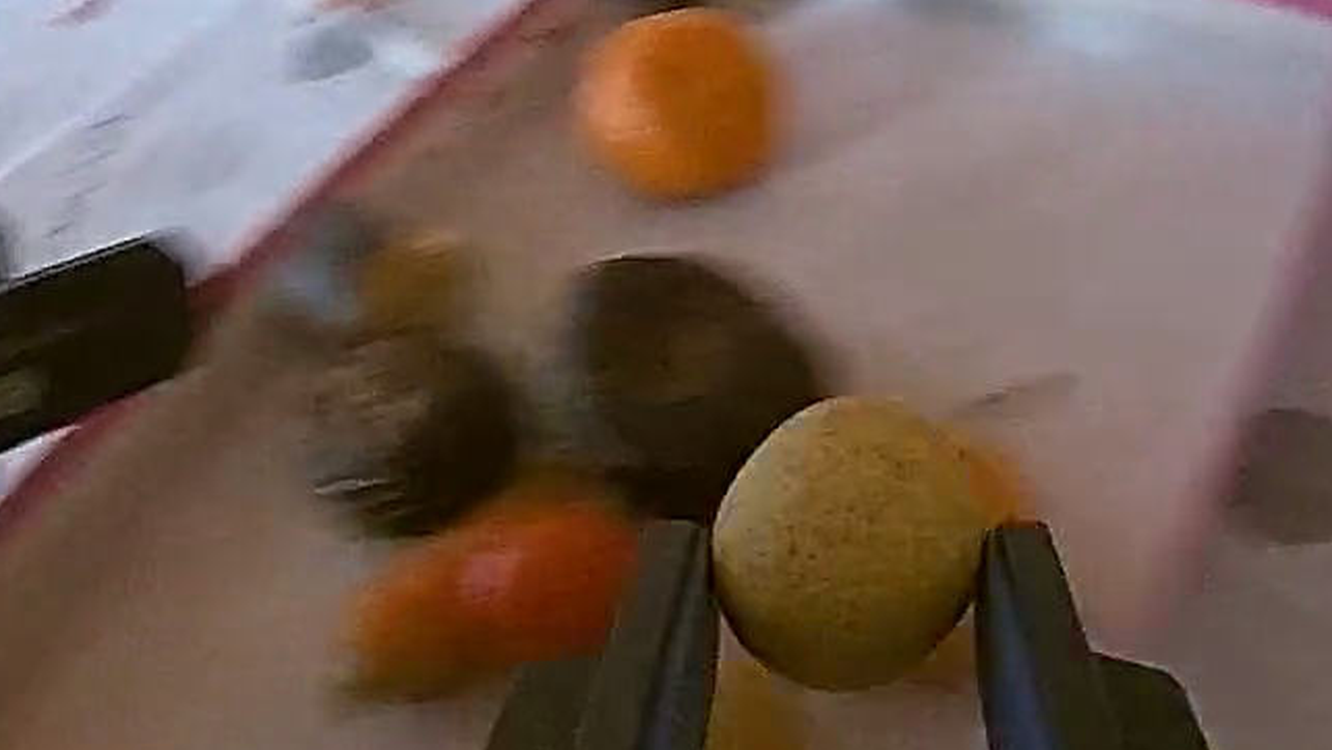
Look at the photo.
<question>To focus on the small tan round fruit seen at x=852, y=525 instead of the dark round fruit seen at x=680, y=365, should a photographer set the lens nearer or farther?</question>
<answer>Nearer</answer>
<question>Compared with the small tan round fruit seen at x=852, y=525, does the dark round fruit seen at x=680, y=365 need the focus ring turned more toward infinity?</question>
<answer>Yes</answer>
